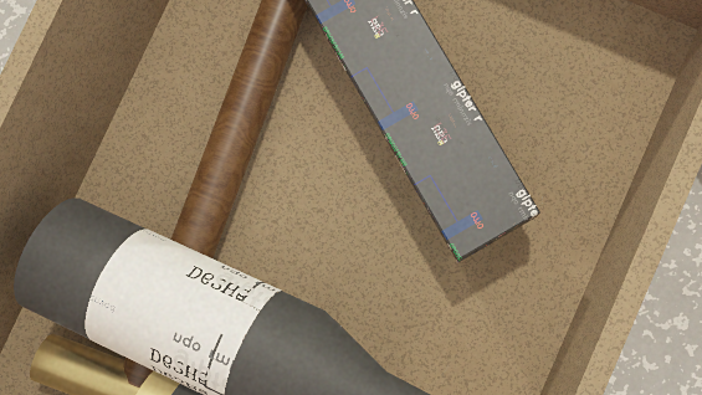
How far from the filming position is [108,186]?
0.579 m

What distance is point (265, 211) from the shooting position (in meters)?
0.568

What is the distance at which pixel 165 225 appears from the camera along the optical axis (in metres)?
0.573

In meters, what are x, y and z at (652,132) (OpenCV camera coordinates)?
(0.166, -0.036, 0.550)

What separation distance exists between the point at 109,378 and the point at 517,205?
9.10 inches

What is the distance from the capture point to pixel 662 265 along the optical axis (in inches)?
21.52

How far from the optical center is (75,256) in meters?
0.488

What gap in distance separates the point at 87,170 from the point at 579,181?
0.898 ft

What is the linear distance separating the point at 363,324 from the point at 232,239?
0.086 m

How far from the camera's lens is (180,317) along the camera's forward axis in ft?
1.555

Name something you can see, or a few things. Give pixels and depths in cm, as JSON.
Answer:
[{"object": "bottle", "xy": [229, 335], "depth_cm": 46.9}, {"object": "box", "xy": [408, 83], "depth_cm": 50.3}]

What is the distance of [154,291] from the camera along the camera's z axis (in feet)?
1.571

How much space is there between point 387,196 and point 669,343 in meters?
0.172

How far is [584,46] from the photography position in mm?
558

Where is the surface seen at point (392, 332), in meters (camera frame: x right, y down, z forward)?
(0.022, 0.073, 0.555)
